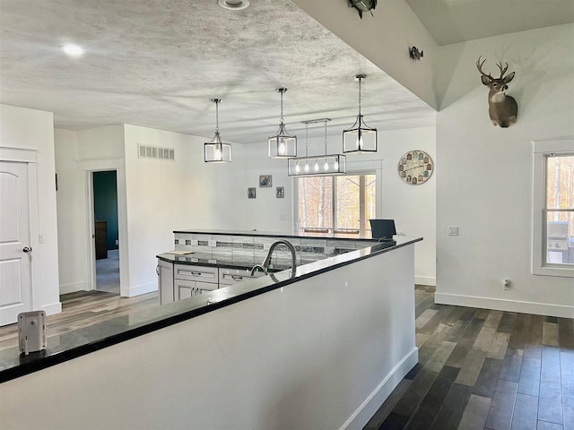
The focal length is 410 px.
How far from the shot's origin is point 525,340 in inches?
165

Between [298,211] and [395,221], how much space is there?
1977 millimetres

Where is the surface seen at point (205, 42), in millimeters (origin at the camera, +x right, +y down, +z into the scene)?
(-582, -1239, 2914)

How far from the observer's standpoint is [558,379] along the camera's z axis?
3.30 m

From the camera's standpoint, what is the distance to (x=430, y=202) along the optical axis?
6750 mm

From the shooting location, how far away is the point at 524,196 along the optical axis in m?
5.18

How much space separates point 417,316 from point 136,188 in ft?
14.6

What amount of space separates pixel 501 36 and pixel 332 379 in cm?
495

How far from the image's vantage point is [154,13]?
97.3 inches

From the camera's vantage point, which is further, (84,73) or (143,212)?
(143,212)

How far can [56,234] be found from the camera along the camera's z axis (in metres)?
5.52

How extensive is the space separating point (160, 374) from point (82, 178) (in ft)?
20.5

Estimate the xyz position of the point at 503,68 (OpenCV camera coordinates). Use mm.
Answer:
(2745, -1859, 5148)

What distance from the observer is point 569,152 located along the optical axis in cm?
489

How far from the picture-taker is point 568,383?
10.6 feet

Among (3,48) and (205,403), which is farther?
(3,48)

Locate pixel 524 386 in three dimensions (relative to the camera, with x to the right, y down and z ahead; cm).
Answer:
(186, 135, 319)

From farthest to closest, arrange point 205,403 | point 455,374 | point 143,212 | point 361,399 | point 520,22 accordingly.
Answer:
point 143,212 → point 520,22 → point 455,374 → point 361,399 → point 205,403

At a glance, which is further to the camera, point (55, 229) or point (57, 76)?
point (55, 229)

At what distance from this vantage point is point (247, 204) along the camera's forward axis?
8.70m

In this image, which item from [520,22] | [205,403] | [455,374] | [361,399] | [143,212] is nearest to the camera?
[205,403]

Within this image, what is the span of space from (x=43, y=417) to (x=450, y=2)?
4.91 m

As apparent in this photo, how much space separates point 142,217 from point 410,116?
431 cm
